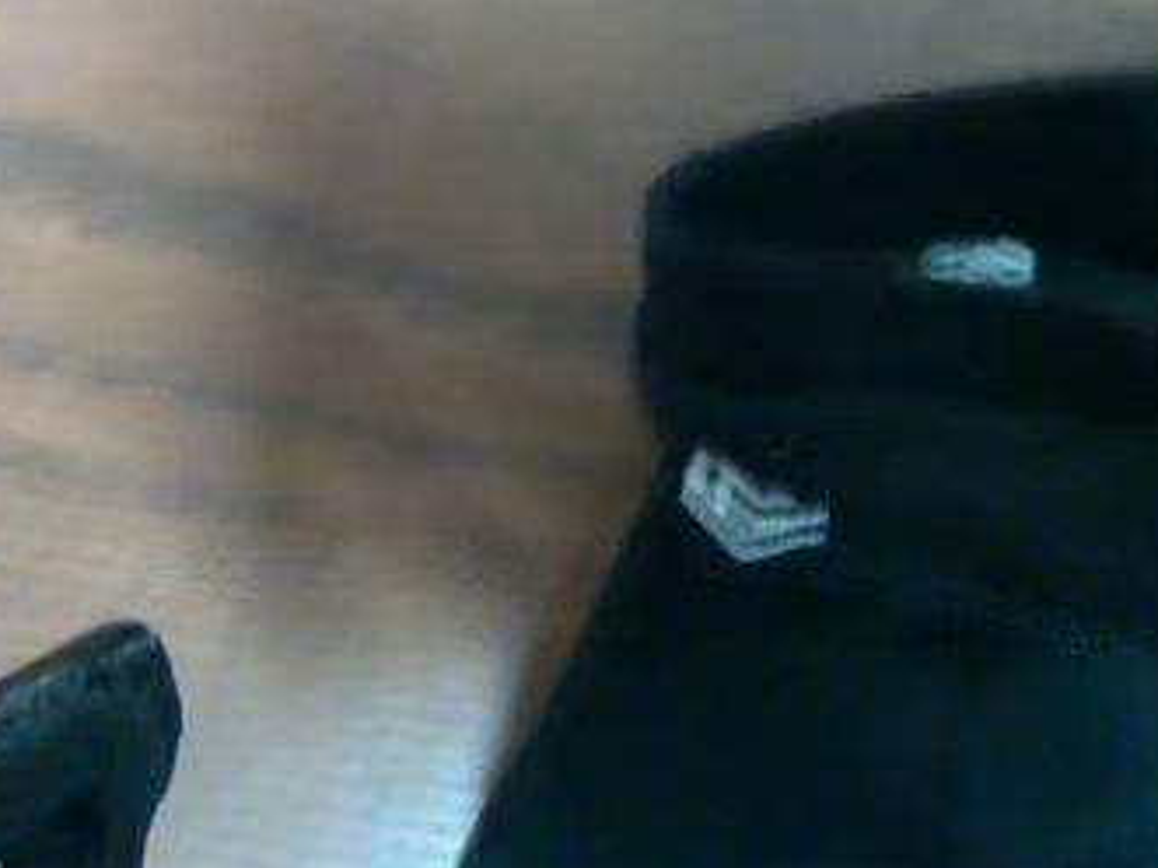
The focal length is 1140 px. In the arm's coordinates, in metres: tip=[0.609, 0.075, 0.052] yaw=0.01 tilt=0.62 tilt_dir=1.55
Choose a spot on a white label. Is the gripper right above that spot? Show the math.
White label: pixel (750, 509)
Spot straight below the gripper: (698, 620)
Gap right in the image: about 0.006 m
Gap up in the image: about 0.013 m
Image right, in the arm's axes = (cos(yaw), sin(yaw)) = (cos(0.01), sin(0.01)) = (1.000, 0.010)
Image up, in the arm's axes = (-sin(yaw), cos(yaw)) = (-0.010, 1.000)
Move = gap right * image right + gap up * image up = 0.006 * (1.000, 0.010) + 0.013 * (-0.010, 1.000) = (0.006, 0.013) m
New position = tip + move = (0.609, 0.075) + (0.006, 0.013) = (0.615, 0.088) m
Distance to move = sqrt(0.006^2 + 0.013^2) = 0.014 m
Lined up (within 0.02 m)? 0.014 < 0.02, so yes
